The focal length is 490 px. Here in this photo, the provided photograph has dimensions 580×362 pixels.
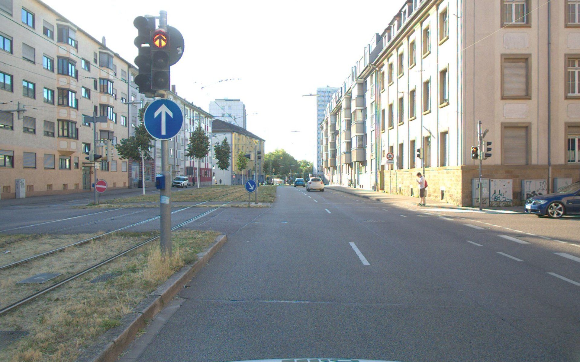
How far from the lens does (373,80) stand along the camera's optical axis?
4890cm

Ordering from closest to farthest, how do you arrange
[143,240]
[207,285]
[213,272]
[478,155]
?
[207,285] → [213,272] → [143,240] → [478,155]

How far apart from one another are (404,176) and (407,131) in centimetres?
319

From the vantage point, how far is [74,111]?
46.2 meters

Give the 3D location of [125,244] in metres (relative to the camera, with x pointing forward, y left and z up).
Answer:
(11.00, 3.81, -1.43)

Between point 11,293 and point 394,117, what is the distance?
3591cm

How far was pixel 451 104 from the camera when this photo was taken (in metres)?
26.7

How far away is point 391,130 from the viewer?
40.9m

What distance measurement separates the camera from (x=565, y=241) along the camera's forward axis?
11952 mm

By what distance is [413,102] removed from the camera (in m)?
34.9

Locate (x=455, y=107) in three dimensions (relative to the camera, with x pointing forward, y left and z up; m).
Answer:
(26.06, -8.60, 3.60)

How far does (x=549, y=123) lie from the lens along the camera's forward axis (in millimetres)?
25143

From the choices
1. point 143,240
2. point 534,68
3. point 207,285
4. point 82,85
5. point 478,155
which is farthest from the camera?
point 82,85

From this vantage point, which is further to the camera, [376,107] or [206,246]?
[376,107]

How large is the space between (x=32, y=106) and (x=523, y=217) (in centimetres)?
3796

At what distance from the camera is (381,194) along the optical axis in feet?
128

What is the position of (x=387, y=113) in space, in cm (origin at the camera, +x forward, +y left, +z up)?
(4230, -801, 537)

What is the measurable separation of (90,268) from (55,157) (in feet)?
134

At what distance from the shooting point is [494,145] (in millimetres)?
25198

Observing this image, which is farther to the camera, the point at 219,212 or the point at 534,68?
the point at 534,68

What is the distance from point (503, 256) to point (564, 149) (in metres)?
18.7

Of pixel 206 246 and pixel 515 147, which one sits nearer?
pixel 206 246

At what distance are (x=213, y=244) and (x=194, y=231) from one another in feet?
9.48
